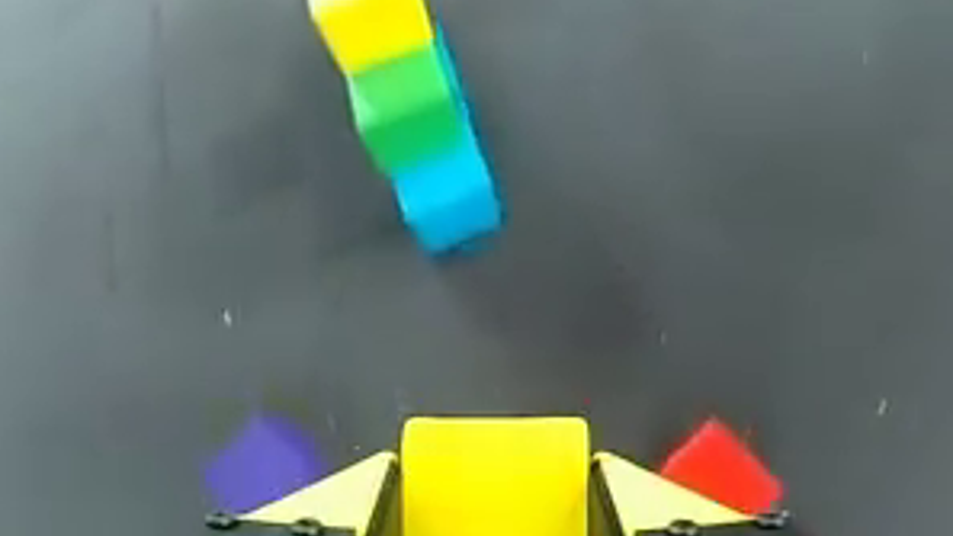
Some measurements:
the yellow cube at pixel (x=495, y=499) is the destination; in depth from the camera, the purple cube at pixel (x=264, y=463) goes closer
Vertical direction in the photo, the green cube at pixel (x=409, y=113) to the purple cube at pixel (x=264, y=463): down.
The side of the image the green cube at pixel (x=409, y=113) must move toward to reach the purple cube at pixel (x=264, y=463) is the left.
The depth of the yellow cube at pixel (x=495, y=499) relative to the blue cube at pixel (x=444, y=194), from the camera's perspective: closer.
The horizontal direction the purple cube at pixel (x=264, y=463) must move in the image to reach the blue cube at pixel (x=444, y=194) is right.
